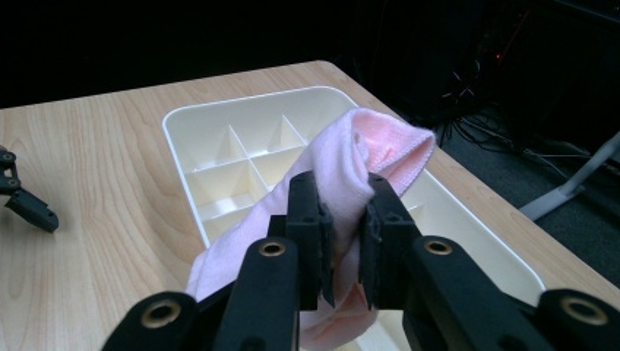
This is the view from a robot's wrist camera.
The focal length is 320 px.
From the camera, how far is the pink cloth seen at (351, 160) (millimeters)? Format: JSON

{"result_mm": 92}

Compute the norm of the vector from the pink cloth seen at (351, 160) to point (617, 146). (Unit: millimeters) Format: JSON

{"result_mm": 1549}

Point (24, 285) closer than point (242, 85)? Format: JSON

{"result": true}

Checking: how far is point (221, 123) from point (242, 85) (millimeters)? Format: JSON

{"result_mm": 184}

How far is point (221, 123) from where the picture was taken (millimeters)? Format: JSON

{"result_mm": 331}

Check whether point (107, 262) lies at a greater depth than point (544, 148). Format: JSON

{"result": false}

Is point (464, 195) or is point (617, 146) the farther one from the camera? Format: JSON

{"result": "point (617, 146)"}

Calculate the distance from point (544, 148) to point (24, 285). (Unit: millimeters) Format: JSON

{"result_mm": 1987}

